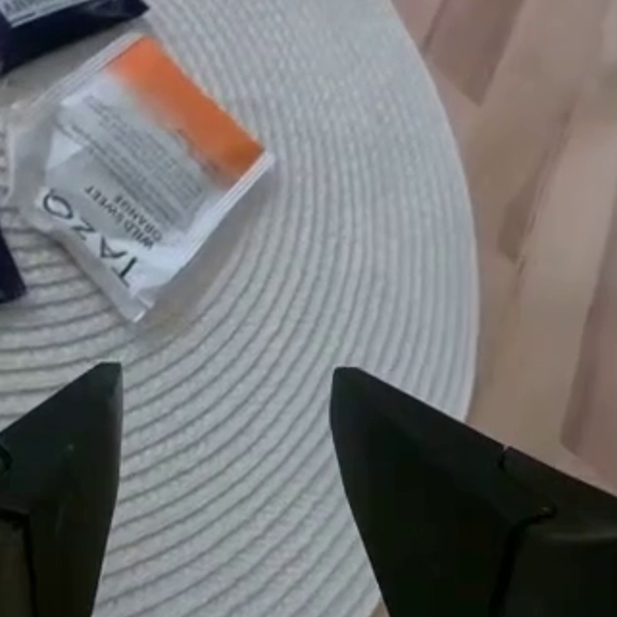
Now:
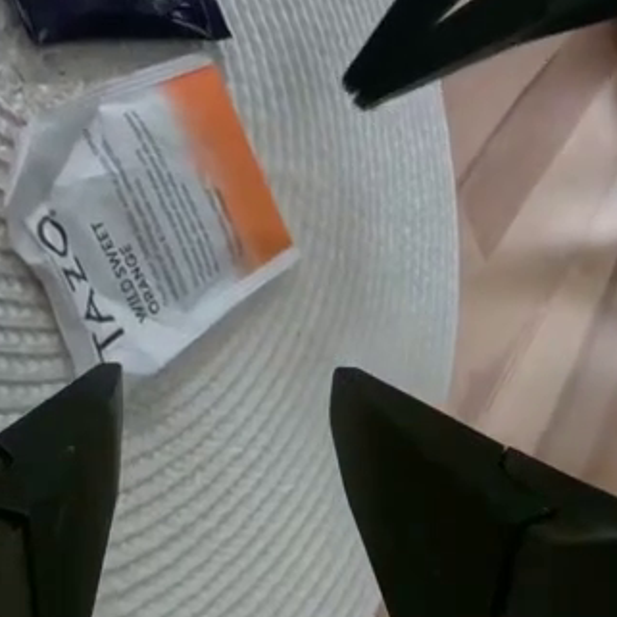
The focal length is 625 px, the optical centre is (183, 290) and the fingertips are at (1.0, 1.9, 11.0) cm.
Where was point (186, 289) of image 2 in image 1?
[179, 213]
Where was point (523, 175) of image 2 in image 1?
[498, 16]
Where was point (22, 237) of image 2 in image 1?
[34, 215]
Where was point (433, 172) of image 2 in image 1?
[390, 48]
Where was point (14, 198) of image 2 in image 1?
[16, 189]
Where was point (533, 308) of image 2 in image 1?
[552, 133]
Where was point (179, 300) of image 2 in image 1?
[176, 224]
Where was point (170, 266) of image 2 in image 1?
[158, 200]
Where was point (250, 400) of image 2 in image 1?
[273, 285]
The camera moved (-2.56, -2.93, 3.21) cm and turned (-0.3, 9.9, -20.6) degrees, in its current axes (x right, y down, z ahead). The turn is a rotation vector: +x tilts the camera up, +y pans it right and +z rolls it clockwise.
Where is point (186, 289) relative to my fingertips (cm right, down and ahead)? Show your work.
Same point in image 1: (179, 213)
Lens distortion: small
Corrected for the turn = (179, 213) rotated by (0.3, -9.9, 20.6) degrees = (101, 193)
Shift in y = 193 - 289 = -96 px
Pixels from centre = 193 - 290 = -97 px
Depth = (focal length * move down - pixels from centre * move ahead) / shift = (625 * (-2.93) - (-97) * 3.21) / (-96) = (-1831.25 - (-311.37)) / (-96) = -1519.88 / (-96) = 15.8 cm
Right of the camera = (x - centre x) * depth / focal length = (186 - 183) * 15.8 / 625 = 0.1 cm
Down from the camera = (y - centre y) * depth / focal length = (289 - 290) * 15.8 / 625 = 0.0 cm
From the fingertips = (right, down, depth) - fingertips = (0.1, 0.0, 15.8) - (1.0, 1.9, 11.0) = (-0.9, -1.9, 4.8) cm
Would the fingertips close on that exact spot? no
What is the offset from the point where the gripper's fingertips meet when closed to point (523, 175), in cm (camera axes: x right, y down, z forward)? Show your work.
Same point in image 1: (498, 16)
Lens distortion: small
Corrected for the turn = (498, 16) rotated by (0.3, -9.9, 20.6) degrees = (443, 134)
Shift in x = 443 - 523 = -80 px
Pixels from centre = 443 - 183 = 260 px
Depth = (focal length * move right - pixels from centre * move ahead) / shift = (625 * (-2.56) - 260 * 3.21) / (-80) = (-1600 - 834.6) / (-80) = -2434.6 / (-80) = 30.4 cm
Right of the camera ≈ 16.7 cm
Down from the camera ≈ -5.6 cm
From the fingertips = (right, down, depth) - fingertips = (16.7, -5.6, 30.4) - (1.0, 1.9, 11.0) = (15.7, -7.5, 19.4) cm
Would the fingertips close on that exact spot? no
